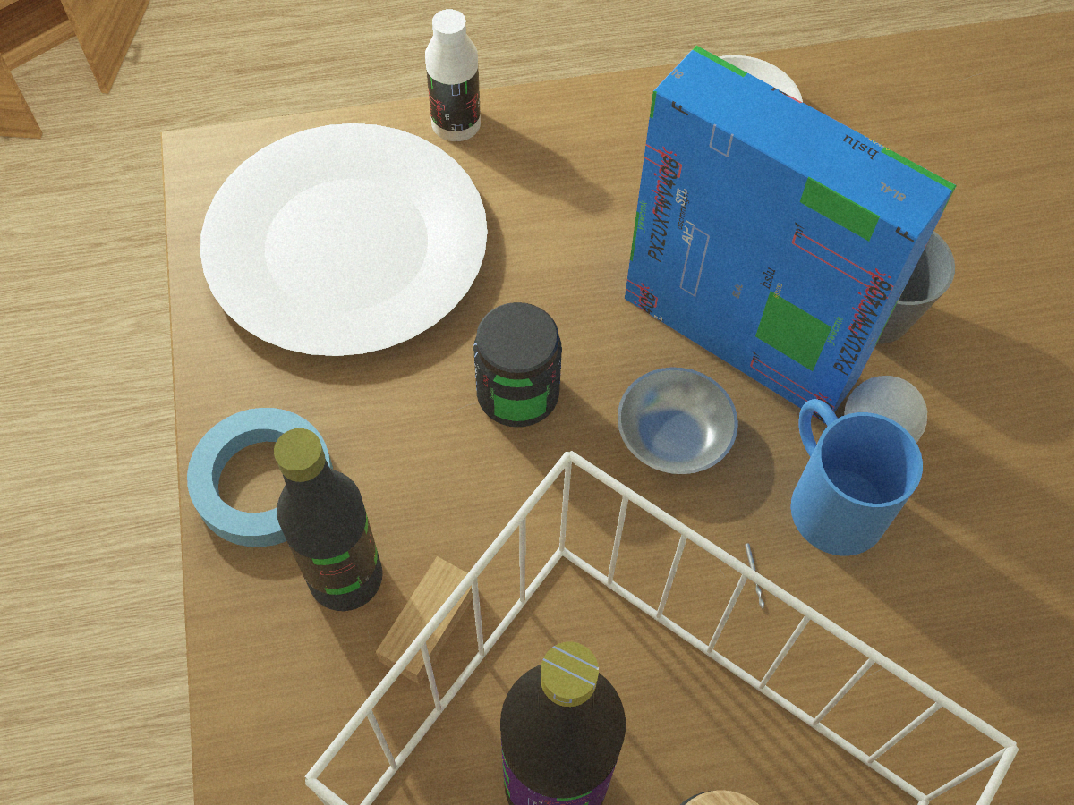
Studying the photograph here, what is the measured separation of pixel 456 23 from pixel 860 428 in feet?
1.650

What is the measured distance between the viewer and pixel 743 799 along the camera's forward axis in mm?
751

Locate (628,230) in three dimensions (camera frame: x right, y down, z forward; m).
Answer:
(0.087, -0.163, 1.123)

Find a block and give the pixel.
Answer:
(419, 616)

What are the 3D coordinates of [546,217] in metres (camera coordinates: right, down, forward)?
(0.009, -0.175, 1.129)

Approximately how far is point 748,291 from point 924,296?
196 mm

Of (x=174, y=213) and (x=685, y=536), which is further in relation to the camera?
(x=174, y=213)

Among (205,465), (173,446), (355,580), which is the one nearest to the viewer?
(355,580)

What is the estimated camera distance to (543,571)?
953 mm

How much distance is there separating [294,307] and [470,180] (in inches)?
8.13

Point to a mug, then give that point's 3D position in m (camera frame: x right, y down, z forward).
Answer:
(859,471), at (0.270, 0.058, 0.996)

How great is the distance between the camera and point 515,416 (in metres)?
0.998

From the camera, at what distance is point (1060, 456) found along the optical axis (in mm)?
1015

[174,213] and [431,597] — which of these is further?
[174,213]

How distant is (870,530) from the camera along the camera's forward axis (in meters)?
0.925

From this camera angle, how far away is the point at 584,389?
1041 mm

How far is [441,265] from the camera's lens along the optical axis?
3.576ft

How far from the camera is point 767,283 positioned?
36.67 inches

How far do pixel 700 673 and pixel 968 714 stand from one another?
0.241 metres
